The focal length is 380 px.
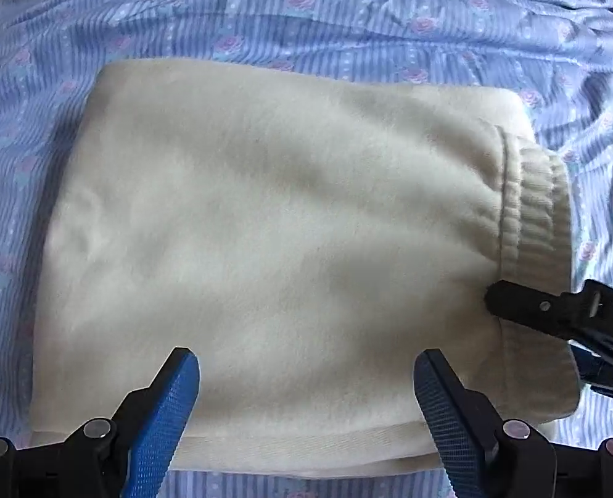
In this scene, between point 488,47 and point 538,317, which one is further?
point 488,47

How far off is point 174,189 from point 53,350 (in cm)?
11.2

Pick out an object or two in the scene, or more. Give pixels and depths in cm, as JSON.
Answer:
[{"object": "cream pants", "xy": [261, 239], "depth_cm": 18.6}]

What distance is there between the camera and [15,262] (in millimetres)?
236

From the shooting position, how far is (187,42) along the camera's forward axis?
0.894 ft

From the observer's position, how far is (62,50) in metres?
0.256

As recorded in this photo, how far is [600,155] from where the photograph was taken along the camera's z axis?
256 mm

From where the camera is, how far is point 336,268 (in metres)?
0.181

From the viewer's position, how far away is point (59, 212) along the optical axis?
7.76 inches

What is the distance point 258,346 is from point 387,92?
0.151m

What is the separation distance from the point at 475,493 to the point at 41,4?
55.4 centimetres

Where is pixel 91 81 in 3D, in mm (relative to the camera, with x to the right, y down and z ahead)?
(-197, -155, 282)

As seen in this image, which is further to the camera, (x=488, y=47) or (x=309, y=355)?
(x=488, y=47)

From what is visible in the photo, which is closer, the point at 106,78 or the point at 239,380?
the point at 239,380

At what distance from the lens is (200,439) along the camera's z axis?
0.160 m

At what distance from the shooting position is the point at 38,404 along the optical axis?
157mm

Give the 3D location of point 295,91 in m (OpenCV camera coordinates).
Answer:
(-0.006, -0.087, 0.195)

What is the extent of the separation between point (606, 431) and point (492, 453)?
9.94 inches
